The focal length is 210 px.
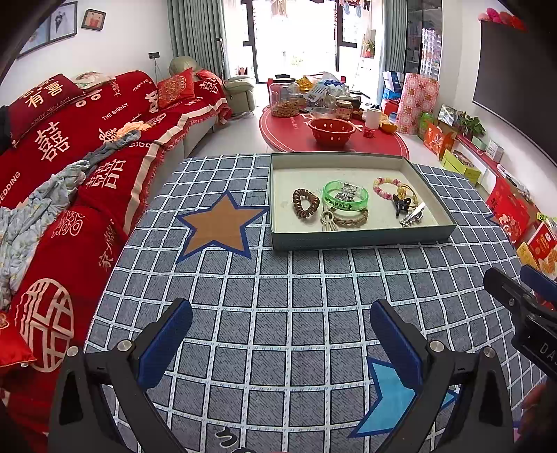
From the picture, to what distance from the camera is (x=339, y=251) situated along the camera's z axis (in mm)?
275

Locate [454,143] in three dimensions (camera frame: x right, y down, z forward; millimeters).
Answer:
(1765, -963, 1492)

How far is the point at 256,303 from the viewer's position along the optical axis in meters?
0.23

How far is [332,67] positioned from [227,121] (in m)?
2.98

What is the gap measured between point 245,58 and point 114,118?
11.601 ft

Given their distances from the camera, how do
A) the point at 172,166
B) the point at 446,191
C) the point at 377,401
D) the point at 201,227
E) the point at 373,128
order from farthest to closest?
the point at 172,166, the point at 373,128, the point at 446,191, the point at 201,227, the point at 377,401

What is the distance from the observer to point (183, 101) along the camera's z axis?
145.4 centimetres

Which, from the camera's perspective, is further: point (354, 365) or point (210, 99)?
point (210, 99)

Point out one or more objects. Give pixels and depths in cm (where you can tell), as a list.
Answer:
- red sofa (70, 153)
- silver hair clip (412, 214): 29.8 cm
- grey-green tray (362, 239): 26.3 cm
- pink bead bracelet (384, 186)
- green bangle (345, 196)
- braided bracelet (350, 221)

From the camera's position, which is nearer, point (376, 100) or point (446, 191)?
point (446, 191)

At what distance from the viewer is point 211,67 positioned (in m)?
2.19

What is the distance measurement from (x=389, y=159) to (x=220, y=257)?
1.260 feet

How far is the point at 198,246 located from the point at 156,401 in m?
0.21

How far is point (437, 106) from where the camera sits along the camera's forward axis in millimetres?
1656

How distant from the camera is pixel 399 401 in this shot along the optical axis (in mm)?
144

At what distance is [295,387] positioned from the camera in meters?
0.17

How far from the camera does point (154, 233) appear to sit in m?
0.31

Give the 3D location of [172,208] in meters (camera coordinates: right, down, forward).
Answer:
(-0.195, -0.053, 0.350)
